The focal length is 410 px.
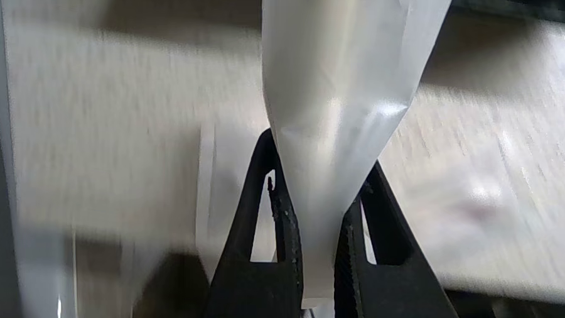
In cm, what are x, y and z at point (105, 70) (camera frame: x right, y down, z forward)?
(-9.4, -4.7, 21.5)

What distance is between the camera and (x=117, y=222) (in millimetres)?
254

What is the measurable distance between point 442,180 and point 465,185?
0.01 m

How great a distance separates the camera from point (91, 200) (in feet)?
0.81

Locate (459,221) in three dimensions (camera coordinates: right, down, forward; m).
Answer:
(0.105, 0.037, 0.244)

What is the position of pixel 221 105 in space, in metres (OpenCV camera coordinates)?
(-0.033, -0.029, 0.223)

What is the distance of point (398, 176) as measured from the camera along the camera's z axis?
0.24 meters

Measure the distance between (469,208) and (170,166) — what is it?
17.7 centimetres

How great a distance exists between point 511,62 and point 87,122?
23.1 centimetres

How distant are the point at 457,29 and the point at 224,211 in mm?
163

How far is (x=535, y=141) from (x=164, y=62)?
20.8cm

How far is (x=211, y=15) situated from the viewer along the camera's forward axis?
8.08 inches

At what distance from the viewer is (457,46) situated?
0.695ft

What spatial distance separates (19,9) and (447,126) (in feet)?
0.76

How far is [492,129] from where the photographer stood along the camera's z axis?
22.8 centimetres

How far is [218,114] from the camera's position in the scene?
0.23 m

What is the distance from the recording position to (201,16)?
20.5 cm

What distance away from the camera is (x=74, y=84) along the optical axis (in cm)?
21.8
